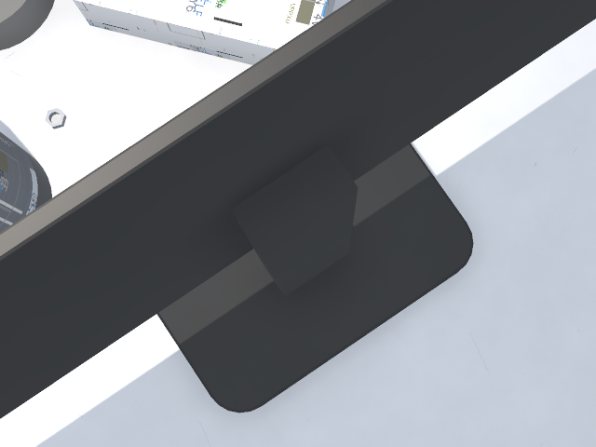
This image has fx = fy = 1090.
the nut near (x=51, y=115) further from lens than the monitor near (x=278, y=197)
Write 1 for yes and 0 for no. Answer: 1
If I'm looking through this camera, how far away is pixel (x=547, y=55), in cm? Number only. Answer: 80
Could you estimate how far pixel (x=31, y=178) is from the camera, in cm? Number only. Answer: 74
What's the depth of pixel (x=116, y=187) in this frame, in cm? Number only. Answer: 36
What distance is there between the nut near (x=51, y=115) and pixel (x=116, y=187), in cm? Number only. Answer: 46
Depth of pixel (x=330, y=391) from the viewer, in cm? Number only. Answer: 77
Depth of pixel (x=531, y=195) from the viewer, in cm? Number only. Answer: 79
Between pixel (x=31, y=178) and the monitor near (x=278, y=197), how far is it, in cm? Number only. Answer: 29
